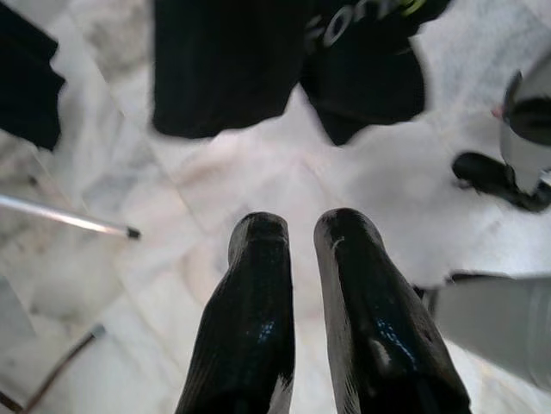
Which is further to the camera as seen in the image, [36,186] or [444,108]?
[36,186]

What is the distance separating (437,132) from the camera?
2.466 feet

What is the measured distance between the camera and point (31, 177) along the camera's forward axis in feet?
3.385

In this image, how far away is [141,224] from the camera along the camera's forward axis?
0.910 metres

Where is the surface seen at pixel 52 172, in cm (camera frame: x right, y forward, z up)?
(-66.5, 101.6, 9.3)

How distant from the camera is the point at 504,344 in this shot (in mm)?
280

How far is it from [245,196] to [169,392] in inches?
19.51

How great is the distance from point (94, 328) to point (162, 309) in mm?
200

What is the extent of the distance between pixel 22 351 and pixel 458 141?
1.203 metres

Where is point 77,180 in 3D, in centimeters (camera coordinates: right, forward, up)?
(-57.1, 98.7, 6.9)

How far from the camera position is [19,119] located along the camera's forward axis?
808 millimetres

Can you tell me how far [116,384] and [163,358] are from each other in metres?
0.141

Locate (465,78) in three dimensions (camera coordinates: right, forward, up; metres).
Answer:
(0.406, 0.761, 0.275)

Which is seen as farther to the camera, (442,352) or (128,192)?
(128,192)

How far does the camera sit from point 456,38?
784 millimetres

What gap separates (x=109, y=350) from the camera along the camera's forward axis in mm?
871

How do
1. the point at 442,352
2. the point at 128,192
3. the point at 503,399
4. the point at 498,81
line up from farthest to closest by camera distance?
the point at 128,192 > the point at 498,81 > the point at 503,399 > the point at 442,352

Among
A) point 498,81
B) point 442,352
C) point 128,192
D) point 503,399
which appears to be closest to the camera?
point 442,352

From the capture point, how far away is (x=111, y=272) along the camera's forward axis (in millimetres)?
907

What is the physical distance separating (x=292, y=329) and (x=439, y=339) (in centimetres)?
2.7

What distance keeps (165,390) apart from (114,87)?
32.59 inches

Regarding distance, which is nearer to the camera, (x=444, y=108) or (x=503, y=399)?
(x=503, y=399)

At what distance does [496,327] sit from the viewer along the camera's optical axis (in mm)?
290
